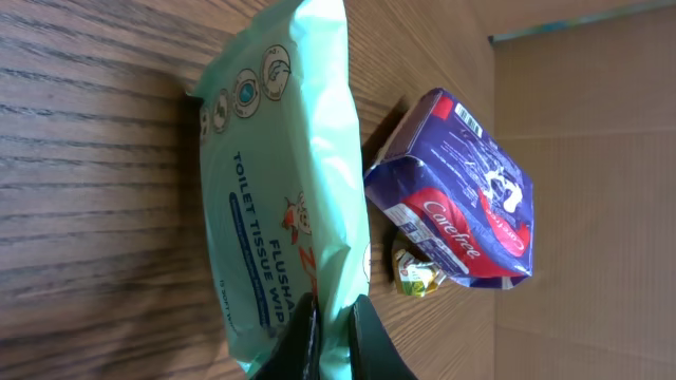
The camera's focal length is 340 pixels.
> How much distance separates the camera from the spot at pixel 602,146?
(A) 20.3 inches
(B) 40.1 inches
(A) 20.3 inches
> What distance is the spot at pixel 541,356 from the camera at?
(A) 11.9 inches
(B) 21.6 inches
(B) 21.6 inches
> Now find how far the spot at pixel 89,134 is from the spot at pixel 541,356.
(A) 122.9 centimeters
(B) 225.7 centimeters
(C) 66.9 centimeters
(C) 66.9 centimeters
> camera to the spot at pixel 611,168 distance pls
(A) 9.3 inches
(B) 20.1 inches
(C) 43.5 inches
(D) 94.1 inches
(B) 20.1 inches
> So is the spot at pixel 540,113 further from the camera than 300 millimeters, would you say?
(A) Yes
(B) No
(A) Yes
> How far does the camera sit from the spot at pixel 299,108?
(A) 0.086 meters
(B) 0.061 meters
(A) 0.086 meters
